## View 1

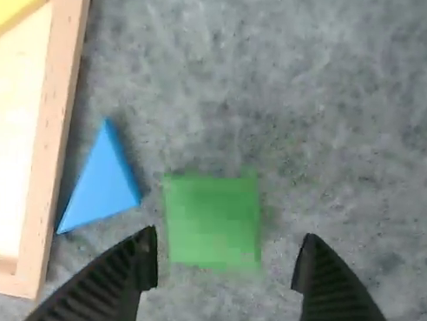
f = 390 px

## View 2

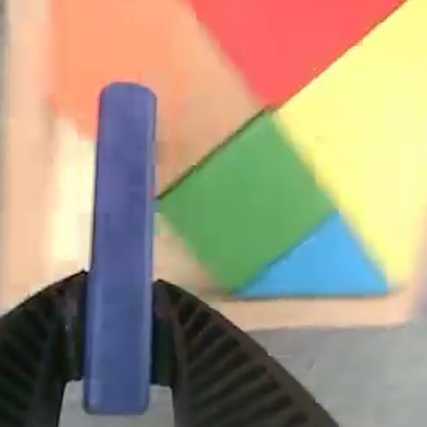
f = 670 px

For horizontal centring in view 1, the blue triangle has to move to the right.
